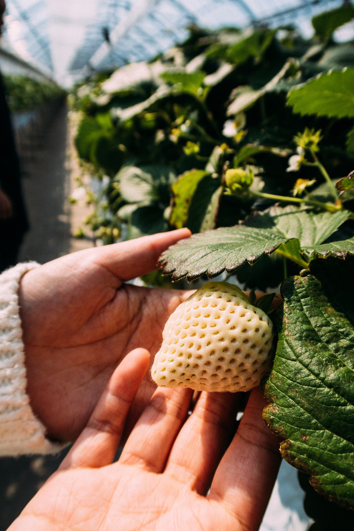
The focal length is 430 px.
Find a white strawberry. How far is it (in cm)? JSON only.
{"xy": [215, 342], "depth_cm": 17.4}
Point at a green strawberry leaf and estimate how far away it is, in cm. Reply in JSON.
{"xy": [220, 250], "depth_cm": 18.3}
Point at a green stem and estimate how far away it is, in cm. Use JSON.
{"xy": [299, 201], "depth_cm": 21.2}
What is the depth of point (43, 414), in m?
0.254
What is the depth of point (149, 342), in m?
0.262
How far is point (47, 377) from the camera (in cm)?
25.7
